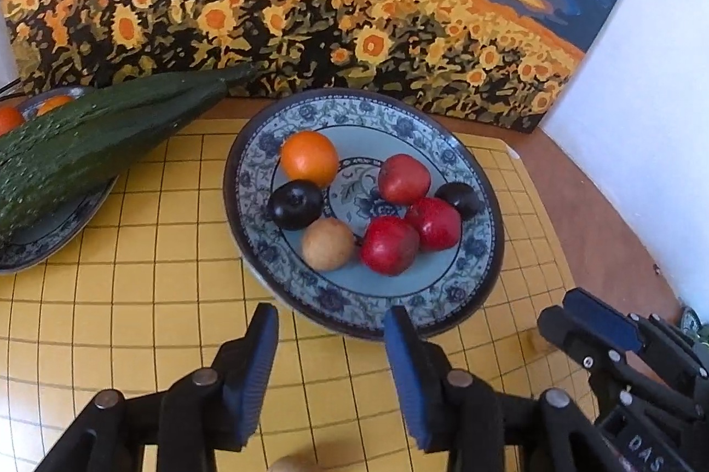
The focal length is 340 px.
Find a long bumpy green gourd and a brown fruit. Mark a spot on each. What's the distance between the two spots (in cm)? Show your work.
Long bumpy green gourd: at (69, 161), depth: about 12.3 cm
Brown fruit: at (328, 244), depth: about 15.9 cm
Gap in the image plane: about 12.9 cm
Depth gap = 15.9 - 12.3 = 3.6 cm
Total distance = sqrt(gap in the image plane^2 + depth gap^2) = sqrt(12.9^2 + 3.6^2) = 13.4 cm
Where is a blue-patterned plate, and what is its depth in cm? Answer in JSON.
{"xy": [474, 292], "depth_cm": 17.6}
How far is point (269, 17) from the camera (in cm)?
18.5
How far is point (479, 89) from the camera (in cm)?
26.1
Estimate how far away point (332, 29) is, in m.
0.201
